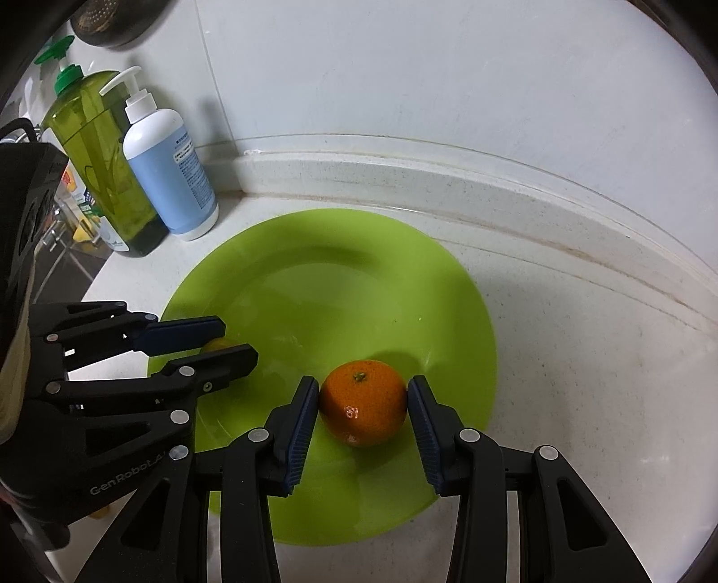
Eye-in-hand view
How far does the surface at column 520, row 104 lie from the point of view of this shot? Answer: Roughly 0.130 metres.
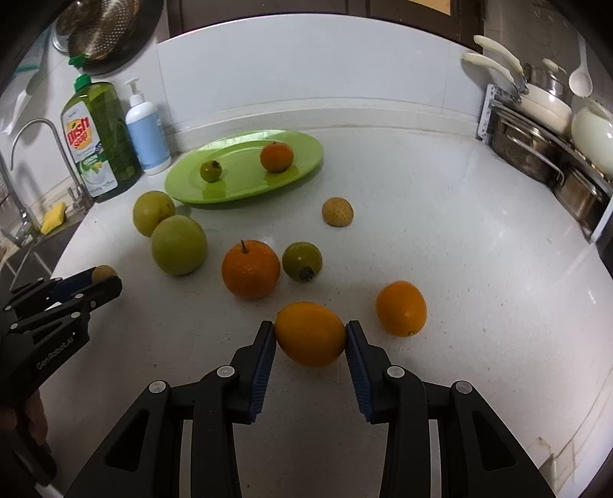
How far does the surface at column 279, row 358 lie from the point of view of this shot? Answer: Roughly 0.136 metres.
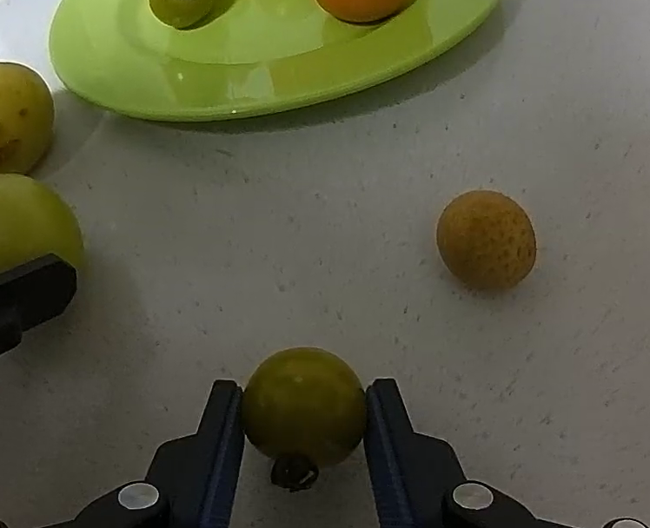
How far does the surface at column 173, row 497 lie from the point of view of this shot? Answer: Roughly 0.079 metres.
